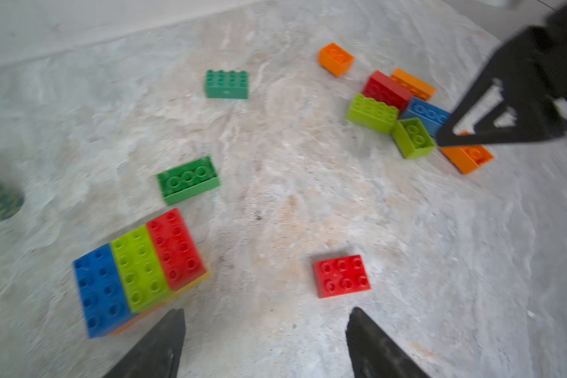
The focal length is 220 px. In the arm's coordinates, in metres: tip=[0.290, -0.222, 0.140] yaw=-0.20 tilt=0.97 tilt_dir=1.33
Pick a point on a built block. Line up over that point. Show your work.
Built block: at (339, 274)
Going straight down, the gripper lands at: (259, 317)
Offset right in the image ≈ 0.076 m
Offset up in the image ≈ 0.034 m
Image right, in the arm's axes = (cos(yaw), sin(yaw)) = (cos(-0.20), sin(-0.20)) = (0.980, -0.199)
Image up, in the arm's axes = (-sin(yaw), cos(yaw)) = (0.199, 0.980)
Move = offset right × image right + offset up × image up = 0.076 × (0.980, -0.199) + 0.034 × (0.199, 0.980) = (0.081, 0.018) m
Target = tip + move = (0.290, -0.222) + (0.081, 0.018) = (0.371, -0.204) m
Distance to move = √(0.081² + 0.018²) = 0.083 m
Lined up to begin with (within 0.02 m)? 0.083 ≥ 0.02, so no
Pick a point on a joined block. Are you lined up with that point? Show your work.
Joined block: at (410, 134)
Going straight down, the gripper lands at: (259, 317)
Offset right in the image ≈ 0.196 m
Offset up in the image ≈ 0.197 m
Image right, in the arm's axes = (cos(yaw), sin(yaw)) = (cos(-0.20), sin(-0.20)) = (0.980, -0.199)
Image up, in the arm's axes = (-sin(yaw), cos(yaw)) = (0.199, 0.980)
Move = offset right × image right + offset up × image up = 0.196 × (0.980, -0.199) + 0.197 × (0.199, 0.980) = (0.231, 0.154) m
Target = tip + move = (0.290, -0.222) + (0.231, 0.154) = (0.521, -0.068) m
Distance to move = √(0.231² + 0.154²) = 0.278 m
Lined up (within 0.02 m)? 0.278 ≥ 0.02, so no
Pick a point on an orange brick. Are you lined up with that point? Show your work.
Orange brick: at (335, 58)
Going straight down, the gripper lands at: (259, 317)
Offset right in the image ≈ 0.116 m
Offset up in the image ≈ 0.336 m
Image right, in the arm's axes = (cos(yaw), sin(yaw)) = (cos(-0.20), sin(-0.20)) = (0.980, -0.199)
Image up, in the arm's axes = (-sin(yaw), cos(yaw)) = (0.199, 0.980)
Move = offset right × image right + offset up × image up = 0.116 × (0.980, -0.199) + 0.336 × (0.199, 0.980) = (0.181, 0.306) m
Target = tip + move = (0.290, -0.222) + (0.181, 0.306) = (0.471, 0.084) m
Distance to move = √(0.181² + 0.306²) = 0.356 m
Lined up (within 0.02 m)? 0.356 ≥ 0.02, so no
